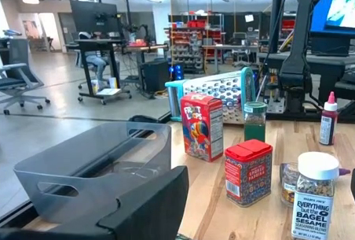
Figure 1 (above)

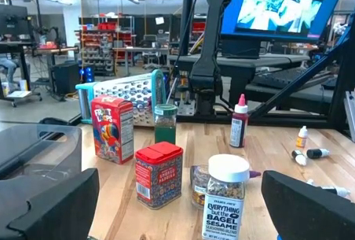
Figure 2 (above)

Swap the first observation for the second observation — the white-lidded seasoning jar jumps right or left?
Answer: left
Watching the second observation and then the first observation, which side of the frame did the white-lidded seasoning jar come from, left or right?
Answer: left
